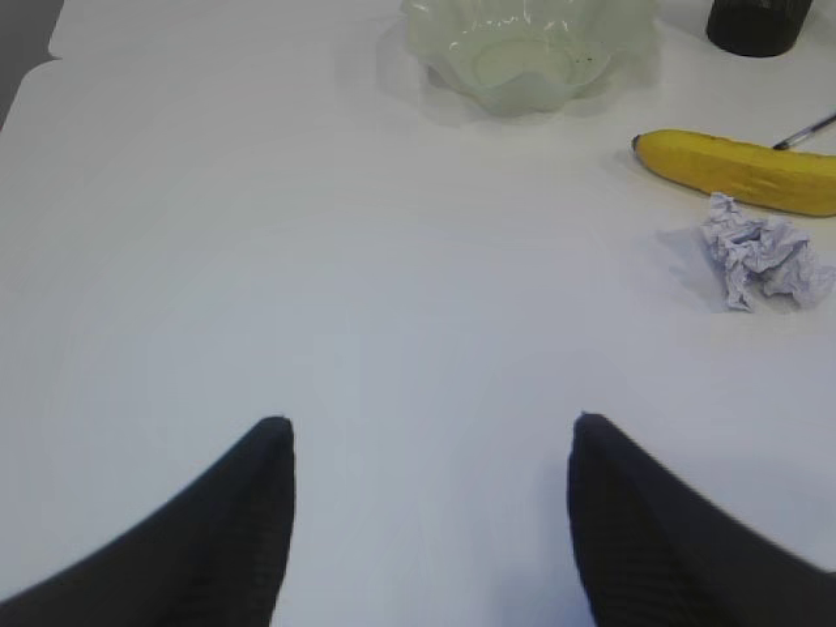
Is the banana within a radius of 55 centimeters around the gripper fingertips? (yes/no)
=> Yes.
